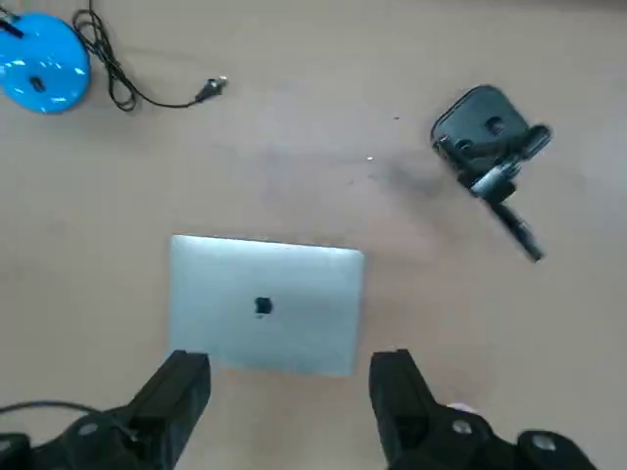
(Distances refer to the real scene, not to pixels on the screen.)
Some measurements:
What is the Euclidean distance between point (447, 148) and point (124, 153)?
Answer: 0.492 m
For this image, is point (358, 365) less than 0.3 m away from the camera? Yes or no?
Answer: no
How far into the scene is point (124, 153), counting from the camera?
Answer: 0.584 m
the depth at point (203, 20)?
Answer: 0.555 m
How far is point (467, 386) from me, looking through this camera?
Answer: 0.635 m
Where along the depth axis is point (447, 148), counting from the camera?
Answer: 0.563 m
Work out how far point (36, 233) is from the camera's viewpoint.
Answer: 0.603 m
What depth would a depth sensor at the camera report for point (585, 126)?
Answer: 0.573 m
